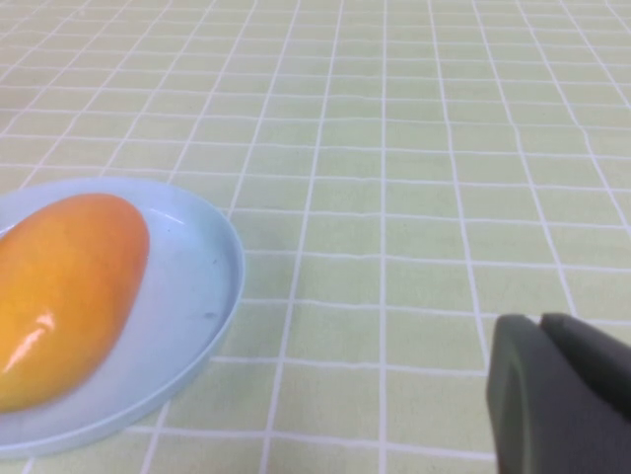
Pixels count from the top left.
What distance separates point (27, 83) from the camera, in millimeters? Roughly 529 millimeters.
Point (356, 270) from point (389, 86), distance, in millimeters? Looks like 245 millimeters.
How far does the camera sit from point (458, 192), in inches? About 16.1 inches.
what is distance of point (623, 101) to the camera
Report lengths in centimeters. Roughly 50.8 centimeters from the viewpoint.
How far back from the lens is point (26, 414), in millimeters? Its depth is about 269 millimeters.
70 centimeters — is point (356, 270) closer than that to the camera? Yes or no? yes
